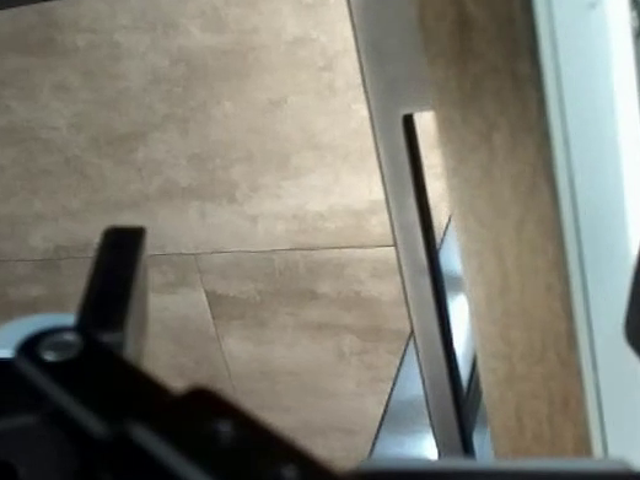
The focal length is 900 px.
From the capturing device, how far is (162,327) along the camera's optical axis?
130.7cm

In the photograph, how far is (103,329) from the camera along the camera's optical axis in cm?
12.3

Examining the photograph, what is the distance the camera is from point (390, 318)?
119.0 centimetres

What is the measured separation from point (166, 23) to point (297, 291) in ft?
1.286

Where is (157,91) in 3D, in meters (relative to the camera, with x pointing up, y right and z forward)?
(0.188, -0.206, 1.117)

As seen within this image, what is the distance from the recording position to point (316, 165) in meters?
1.107

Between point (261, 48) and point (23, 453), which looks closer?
point (23, 453)

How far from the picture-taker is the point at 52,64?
1.138m

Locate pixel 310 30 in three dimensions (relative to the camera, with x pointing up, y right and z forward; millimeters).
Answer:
(241, -12, 1022)

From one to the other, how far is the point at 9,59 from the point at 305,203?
440 millimetres

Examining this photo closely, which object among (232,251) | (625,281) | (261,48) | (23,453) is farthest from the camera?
(232,251)

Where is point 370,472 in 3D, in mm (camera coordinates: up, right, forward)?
(-25, 5, 100)

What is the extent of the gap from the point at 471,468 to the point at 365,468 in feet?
0.037

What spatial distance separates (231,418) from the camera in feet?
0.311

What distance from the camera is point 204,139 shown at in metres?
1.132

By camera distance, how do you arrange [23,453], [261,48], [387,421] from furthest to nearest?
[261,48] > [387,421] > [23,453]

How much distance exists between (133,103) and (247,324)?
34.8cm

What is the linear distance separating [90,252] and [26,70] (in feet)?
0.917

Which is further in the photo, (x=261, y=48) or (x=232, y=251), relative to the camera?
(x=232, y=251)

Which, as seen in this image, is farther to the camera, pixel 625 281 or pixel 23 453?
pixel 625 281

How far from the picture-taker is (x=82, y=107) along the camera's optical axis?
3.803ft

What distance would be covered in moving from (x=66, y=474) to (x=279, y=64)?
3.173 feet

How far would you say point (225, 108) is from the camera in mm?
1102
